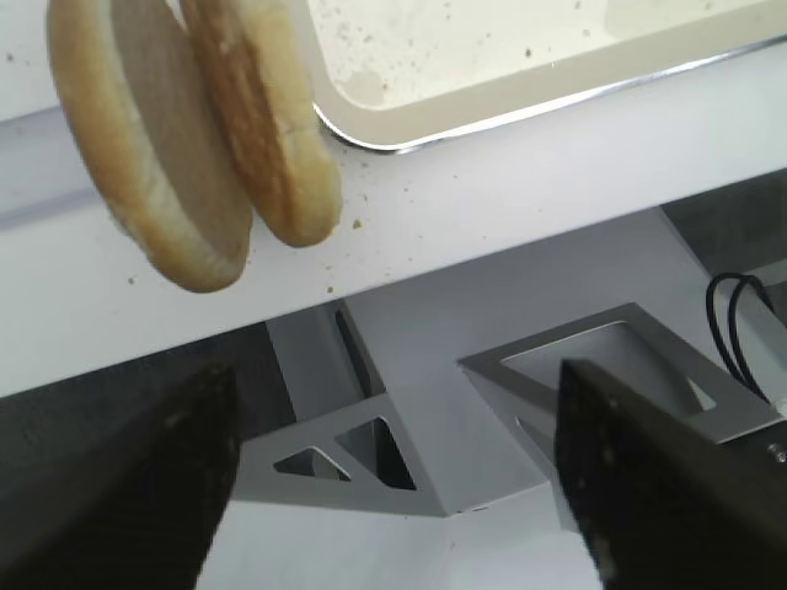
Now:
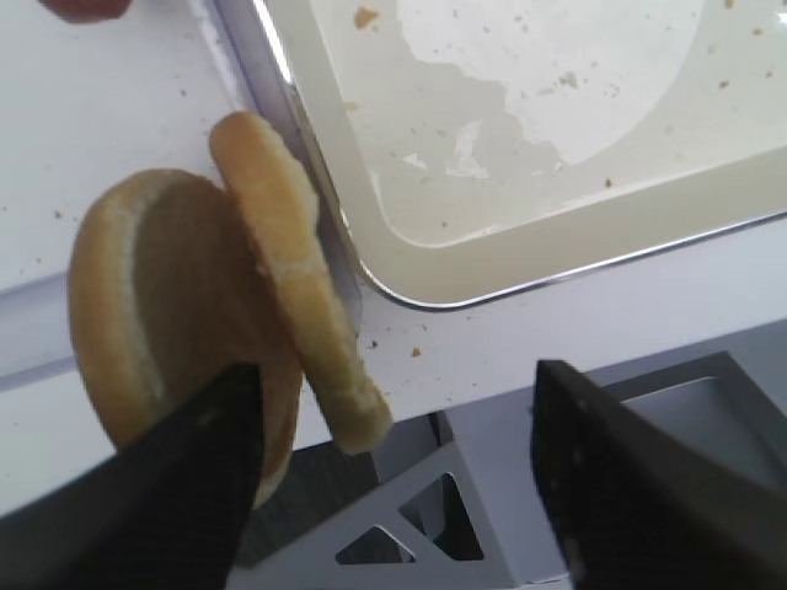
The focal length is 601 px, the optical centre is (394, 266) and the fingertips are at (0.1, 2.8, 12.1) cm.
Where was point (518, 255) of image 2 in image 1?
[452, 111]
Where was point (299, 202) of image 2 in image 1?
out of view
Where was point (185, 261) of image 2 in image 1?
[148, 50]
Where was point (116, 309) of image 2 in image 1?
[100, 50]
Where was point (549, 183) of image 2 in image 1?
[477, 50]
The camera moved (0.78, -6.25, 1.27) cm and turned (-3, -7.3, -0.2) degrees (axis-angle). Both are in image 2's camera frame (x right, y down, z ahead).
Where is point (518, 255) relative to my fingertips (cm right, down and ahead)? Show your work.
In image 1: (452, 111)
Lens distortion: small
Without the rotation = (452, 111) rotated by (3, 7.3, 0.2) degrees = (533, 74)
Disparity in y = 74 - 255 = -181 px
Pixels from centre = 74 - 266 = -192 px
Depth = (focal length * move down - pixels from centre * move ahead) / disparity = (601 * (-6.25) - (-192) * 1.27) / (-181) = (-3756.25 - (-243.84)) / (-181) = -3512.41 / (-181) = 19.4 cm
Right of the camera = (x - centre x) * depth / focal length = (518 - 394) * 19.4 / 601 = 4.0 cm
Down from the camera = (y - centre y) * depth / focal length = (255 - 266) * 19.4 / 601 = -0.4 cm
From the fingertips = (right, down, depth) - fingertips = (4.0, -0.4, 19.4) - (0.1, 2.8, 12.1) = (3.9, -3.2, 7.3) cm
Would closing now pinch that exact spot? no
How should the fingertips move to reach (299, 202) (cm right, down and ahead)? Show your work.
In image 1: out of view, so can't triangulate
Estimated depth: about 11.8 cm
Right of the camera = (x - centre x) * depth / focal length = (299 - 394) * 11.8 / 601 = -1.9 cm
Down from the camera = (y - centre y) * depth / focal length = (202 - 266) * 11.8 / 601 = -1.3 cm
From the fingertips = (right, down, depth) - fingertips = (-1.9, -1.3, 11.8) - (0.1, 2.8, 12.1) = (-2.0, -4.1, -0.3) cm
Would closing now pinch that exact spot? no
